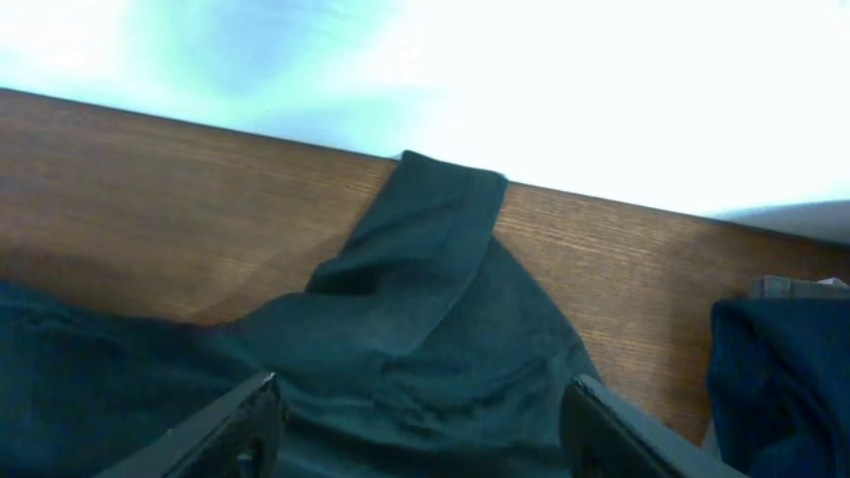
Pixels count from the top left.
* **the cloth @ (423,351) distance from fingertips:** 154 millimeters
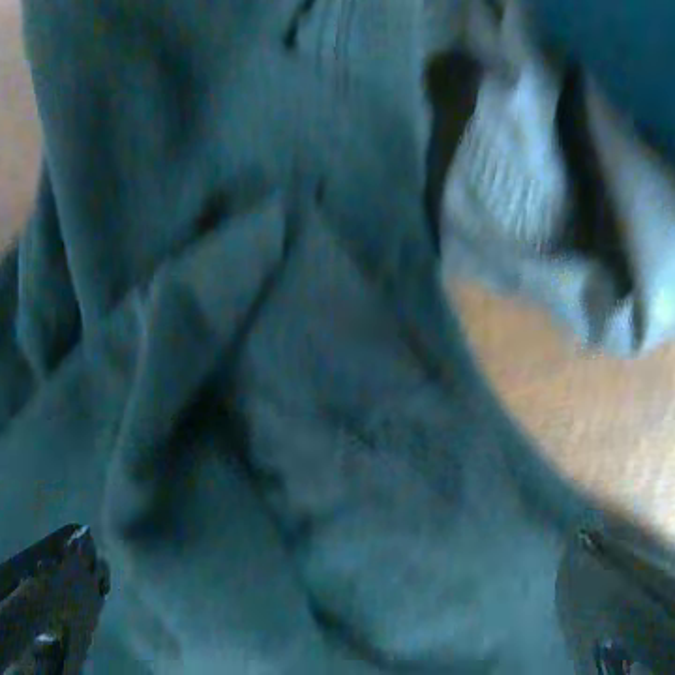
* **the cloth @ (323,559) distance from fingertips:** 65 millimeters
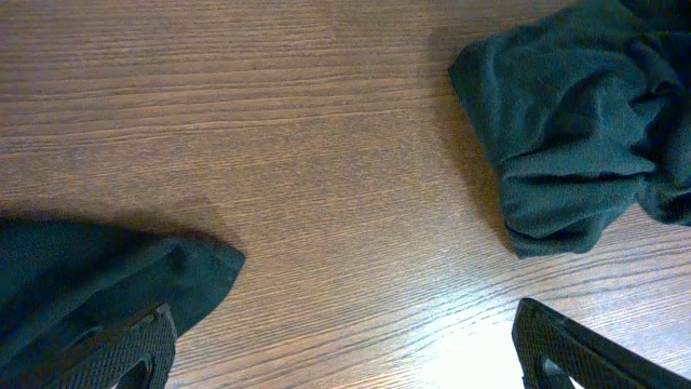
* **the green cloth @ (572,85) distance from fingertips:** 213 millimeters
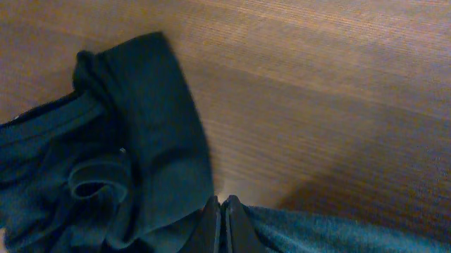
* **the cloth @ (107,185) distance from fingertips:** 134 millimeters
